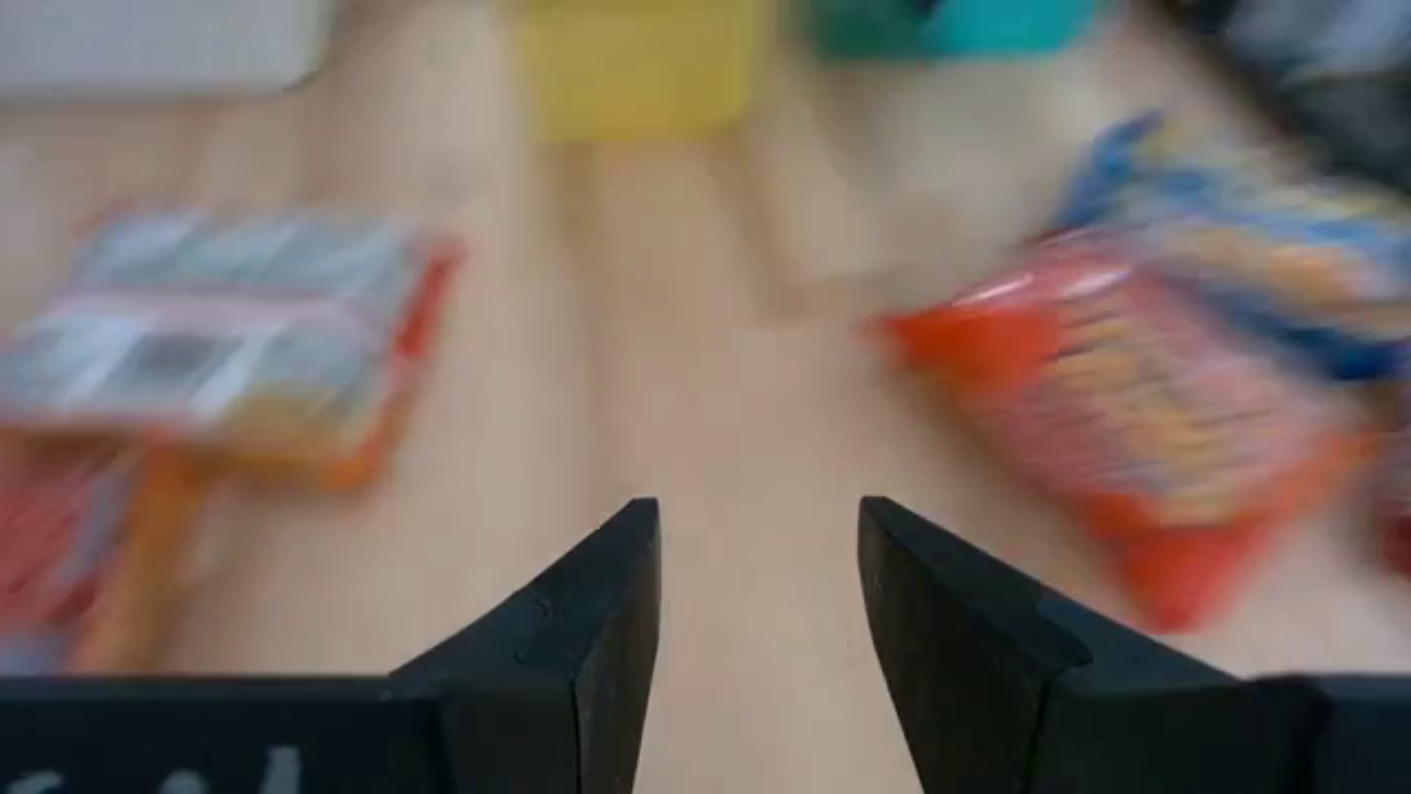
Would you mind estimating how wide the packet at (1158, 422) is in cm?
around 12.0 centimetres

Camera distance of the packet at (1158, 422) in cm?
around 23.7 centimetres

